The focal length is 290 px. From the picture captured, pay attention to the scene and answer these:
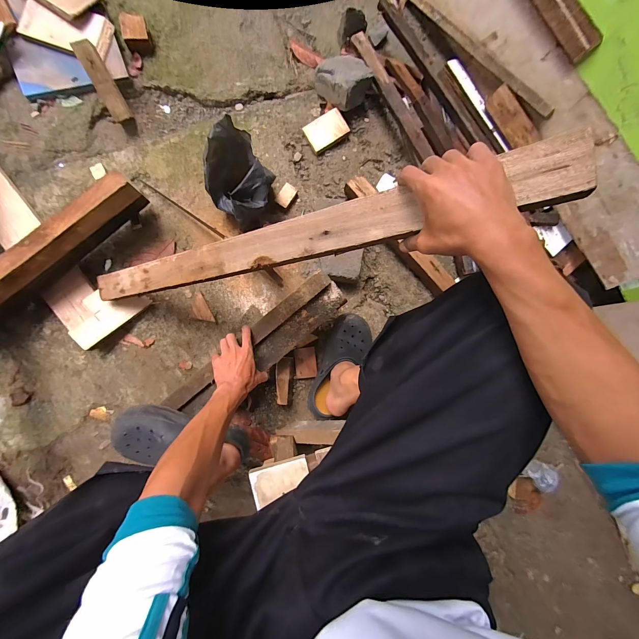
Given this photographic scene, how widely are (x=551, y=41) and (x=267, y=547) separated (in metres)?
1.18

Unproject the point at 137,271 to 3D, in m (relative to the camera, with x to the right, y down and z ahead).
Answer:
(-0.373, -0.099, 0.589)

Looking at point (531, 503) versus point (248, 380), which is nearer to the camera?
point (248, 380)

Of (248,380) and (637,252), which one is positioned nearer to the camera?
(248,380)

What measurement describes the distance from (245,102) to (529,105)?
74.3 centimetres

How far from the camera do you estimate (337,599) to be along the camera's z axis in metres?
0.28

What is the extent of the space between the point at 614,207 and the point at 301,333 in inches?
32.52

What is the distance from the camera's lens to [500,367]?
30.1 centimetres

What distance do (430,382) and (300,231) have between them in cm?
26.4

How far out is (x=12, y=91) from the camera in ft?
2.37

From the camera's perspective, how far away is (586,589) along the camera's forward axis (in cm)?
81.5

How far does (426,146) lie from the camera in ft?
2.42

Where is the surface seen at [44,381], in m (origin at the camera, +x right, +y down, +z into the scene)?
(-0.665, 0.149, 0.695)

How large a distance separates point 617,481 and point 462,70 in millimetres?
1021

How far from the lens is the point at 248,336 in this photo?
2.014ft

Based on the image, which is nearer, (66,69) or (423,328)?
(423,328)

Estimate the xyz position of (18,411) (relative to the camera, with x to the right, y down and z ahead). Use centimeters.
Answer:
(-71.4, 21.8, 68.2)

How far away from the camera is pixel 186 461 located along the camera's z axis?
1.145ft

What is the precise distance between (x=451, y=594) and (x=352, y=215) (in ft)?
1.43

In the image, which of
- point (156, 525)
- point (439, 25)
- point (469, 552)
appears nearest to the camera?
point (156, 525)

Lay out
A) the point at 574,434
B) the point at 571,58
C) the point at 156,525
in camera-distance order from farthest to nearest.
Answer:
the point at 571,58
the point at 156,525
the point at 574,434

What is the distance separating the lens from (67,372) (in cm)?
70.0

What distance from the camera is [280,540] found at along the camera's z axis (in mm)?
373
